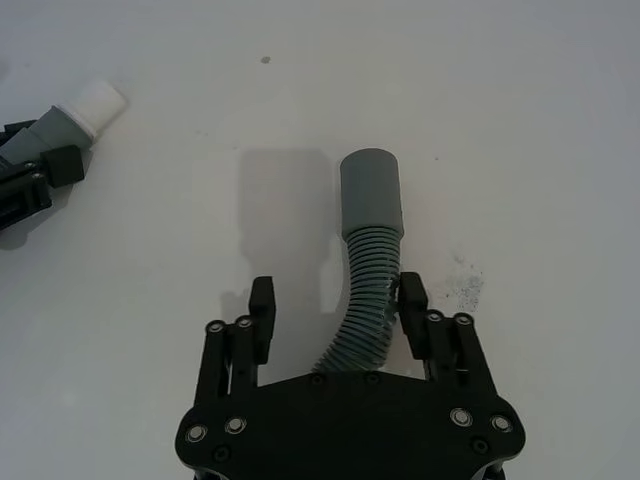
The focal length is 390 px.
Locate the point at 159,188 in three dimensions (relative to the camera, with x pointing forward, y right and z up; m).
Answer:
(0.197, -0.082, 0.026)

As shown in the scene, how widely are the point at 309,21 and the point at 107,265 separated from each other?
0.171 meters

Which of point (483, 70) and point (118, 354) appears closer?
point (118, 354)

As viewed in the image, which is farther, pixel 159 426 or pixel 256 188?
pixel 256 188

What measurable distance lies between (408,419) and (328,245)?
95 millimetres

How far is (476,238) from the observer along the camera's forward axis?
179 millimetres

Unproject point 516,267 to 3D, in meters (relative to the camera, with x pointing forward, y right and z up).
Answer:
(0.174, 0.087, -0.012)

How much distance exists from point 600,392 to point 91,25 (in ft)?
1.067

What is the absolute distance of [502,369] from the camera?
162 millimetres

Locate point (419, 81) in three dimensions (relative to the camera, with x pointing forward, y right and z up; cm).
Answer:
(20.7, 5.1, 8.4)

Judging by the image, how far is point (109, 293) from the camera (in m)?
0.182

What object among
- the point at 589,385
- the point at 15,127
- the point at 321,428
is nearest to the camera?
the point at 321,428

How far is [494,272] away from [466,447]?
0.096 meters

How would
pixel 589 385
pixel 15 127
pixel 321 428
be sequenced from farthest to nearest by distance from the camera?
pixel 15 127 > pixel 589 385 > pixel 321 428

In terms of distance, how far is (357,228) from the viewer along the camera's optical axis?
16.1cm

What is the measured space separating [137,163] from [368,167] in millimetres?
121

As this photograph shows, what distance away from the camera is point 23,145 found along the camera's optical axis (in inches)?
7.28

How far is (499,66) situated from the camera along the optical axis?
206mm

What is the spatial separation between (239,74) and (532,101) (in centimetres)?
15.5

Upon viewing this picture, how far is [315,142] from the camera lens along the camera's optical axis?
0.653ft

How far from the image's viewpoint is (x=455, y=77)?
20.6cm

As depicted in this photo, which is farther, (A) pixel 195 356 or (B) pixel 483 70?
(B) pixel 483 70

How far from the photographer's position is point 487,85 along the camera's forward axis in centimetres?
20.3
